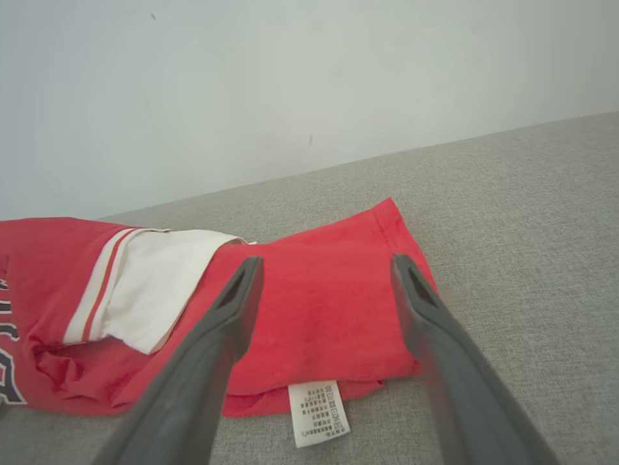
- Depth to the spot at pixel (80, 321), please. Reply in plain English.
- In this image, the depth of the spot at pixel (80, 321) is roughly 21.0 cm.
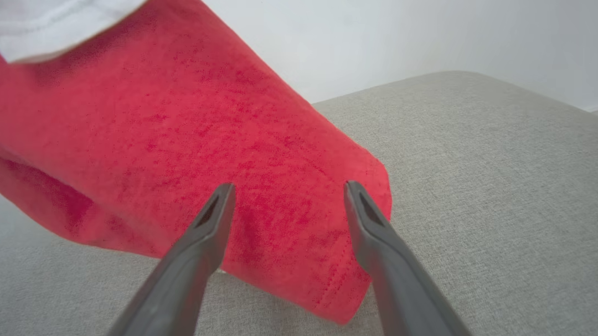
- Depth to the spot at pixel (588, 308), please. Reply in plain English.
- In this image, the depth of the spot at pixel (588, 308) is roughly 12.7 cm.
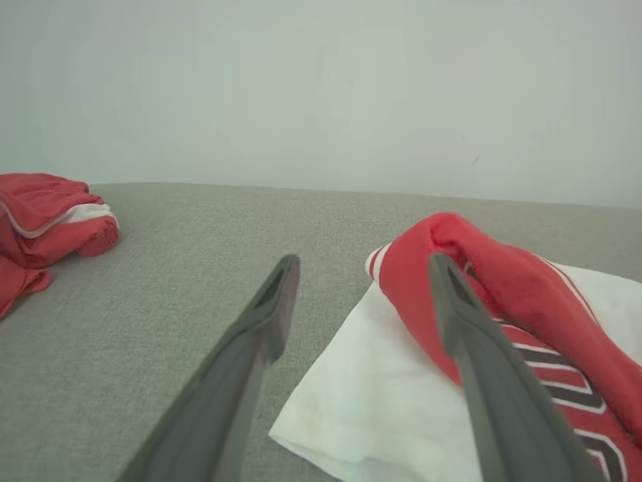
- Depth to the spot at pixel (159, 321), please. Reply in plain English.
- In this image, the depth of the spot at pixel (159, 321) is roughly 22.3 cm.
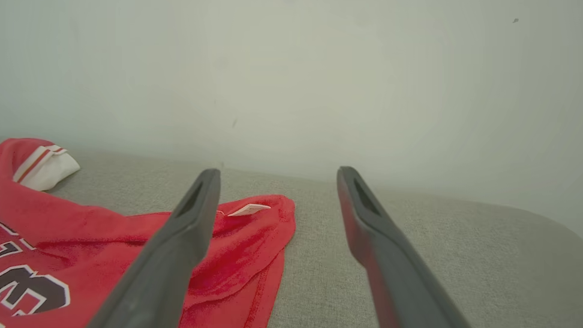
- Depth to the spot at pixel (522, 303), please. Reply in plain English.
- In this image, the depth of the spot at pixel (522, 303) is roughly 23.7 cm.
